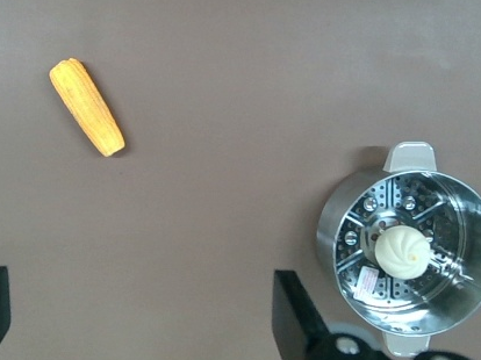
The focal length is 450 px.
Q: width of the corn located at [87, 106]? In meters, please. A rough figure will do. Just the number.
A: 0.05
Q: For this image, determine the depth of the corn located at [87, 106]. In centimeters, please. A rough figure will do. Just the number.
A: 65
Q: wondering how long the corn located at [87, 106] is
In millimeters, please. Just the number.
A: 156
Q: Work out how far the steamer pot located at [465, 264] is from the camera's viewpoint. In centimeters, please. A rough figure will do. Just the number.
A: 67
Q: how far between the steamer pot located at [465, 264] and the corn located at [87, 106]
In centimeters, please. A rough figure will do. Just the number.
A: 61
